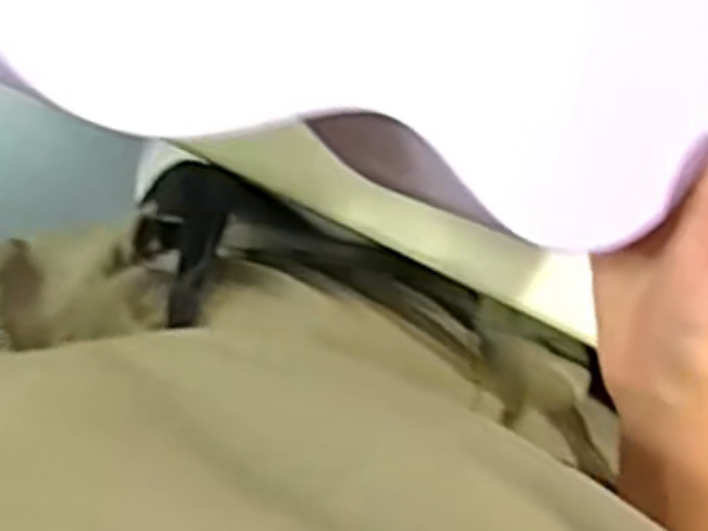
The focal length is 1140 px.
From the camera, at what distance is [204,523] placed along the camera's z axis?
0.714 feet

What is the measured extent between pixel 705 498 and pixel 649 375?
0.044 meters

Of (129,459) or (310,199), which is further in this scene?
(310,199)

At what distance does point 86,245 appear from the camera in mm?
525

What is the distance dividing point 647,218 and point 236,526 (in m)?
0.204

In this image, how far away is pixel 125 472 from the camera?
0.235 m

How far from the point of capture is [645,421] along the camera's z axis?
1.266 ft

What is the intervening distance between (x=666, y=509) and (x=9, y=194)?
38.41 inches

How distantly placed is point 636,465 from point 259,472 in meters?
0.188

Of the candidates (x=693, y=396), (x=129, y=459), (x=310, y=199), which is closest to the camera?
(x=129, y=459)

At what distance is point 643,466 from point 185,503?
8.40 inches

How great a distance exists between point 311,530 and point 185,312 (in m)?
0.195

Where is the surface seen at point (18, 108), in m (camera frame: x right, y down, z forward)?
(-0.335, -0.161, 1.205)

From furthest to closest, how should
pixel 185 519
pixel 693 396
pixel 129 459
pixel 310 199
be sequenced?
pixel 310 199, pixel 693 396, pixel 129 459, pixel 185 519

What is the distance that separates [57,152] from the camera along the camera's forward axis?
4.042 ft

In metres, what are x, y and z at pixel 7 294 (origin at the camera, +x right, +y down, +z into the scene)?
(-0.134, 0.010, 0.475)

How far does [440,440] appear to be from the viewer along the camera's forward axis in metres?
0.291

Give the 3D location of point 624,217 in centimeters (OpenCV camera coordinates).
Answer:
(9.0, -1.6, 37.2)

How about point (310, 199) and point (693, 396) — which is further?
point (310, 199)

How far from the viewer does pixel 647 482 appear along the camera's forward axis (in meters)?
0.390

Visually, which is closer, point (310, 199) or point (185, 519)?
point (185, 519)

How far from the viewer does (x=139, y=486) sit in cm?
23.0

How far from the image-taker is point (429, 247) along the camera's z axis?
483 millimetres
